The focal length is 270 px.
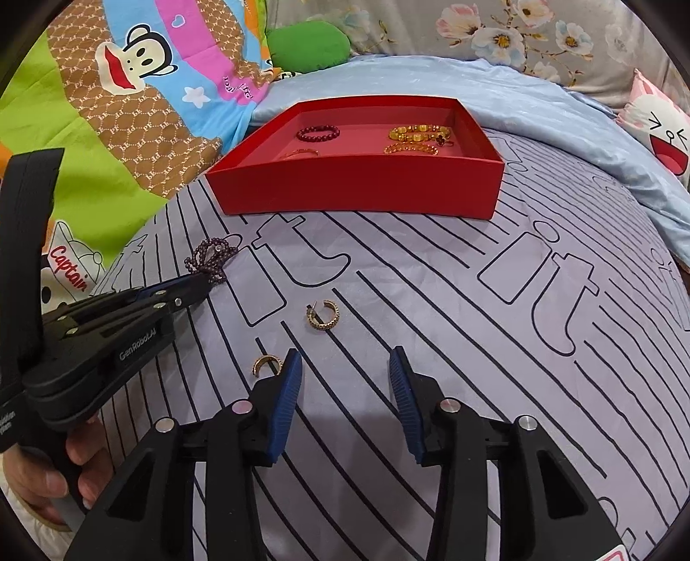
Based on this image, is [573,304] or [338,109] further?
[338,109]

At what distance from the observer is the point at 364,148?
0.940 ft

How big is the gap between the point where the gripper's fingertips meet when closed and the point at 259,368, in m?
0.050

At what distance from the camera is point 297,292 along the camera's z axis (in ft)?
0.545

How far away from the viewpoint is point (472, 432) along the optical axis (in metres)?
0.063

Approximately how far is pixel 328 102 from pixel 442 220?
0.283m

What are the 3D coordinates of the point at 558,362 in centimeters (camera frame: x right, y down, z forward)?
(11.9, 4.0, 11.1)

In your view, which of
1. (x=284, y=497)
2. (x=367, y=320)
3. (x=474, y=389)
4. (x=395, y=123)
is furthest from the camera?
(x=395, y=123)

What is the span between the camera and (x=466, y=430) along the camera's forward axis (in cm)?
6.4

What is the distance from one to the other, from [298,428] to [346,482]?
35 millimetres

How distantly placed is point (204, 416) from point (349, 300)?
109 millimetres

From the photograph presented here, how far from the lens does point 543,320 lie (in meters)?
0.128

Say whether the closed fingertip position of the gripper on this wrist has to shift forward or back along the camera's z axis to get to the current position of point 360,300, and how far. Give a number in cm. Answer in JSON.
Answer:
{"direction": "forward", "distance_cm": 2.7}

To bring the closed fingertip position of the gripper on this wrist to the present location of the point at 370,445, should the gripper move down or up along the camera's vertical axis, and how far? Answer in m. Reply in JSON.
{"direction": "down", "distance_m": 0.034}

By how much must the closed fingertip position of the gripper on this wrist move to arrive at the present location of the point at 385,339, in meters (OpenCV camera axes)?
(0.020, -0.011, 0.010)

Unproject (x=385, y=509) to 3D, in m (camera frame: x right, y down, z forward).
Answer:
(0.017, 0.095, 0.087)

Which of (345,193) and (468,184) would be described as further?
(345,193)

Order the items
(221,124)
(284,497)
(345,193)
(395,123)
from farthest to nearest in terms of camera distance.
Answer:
(221,124), (395,123), (345,193), (284,497)

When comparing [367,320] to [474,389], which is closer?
[474,389]

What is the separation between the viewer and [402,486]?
3.64 inches

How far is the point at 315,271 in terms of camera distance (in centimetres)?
17.5

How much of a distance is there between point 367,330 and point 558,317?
0.120 metres

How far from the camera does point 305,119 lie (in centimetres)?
35.1

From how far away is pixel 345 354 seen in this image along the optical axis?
136 mm

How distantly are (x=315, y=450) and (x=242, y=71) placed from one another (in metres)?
0.792

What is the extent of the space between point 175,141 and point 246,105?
0.169m

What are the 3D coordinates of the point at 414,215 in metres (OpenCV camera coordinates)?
(0.052, -0.057, 0.194)
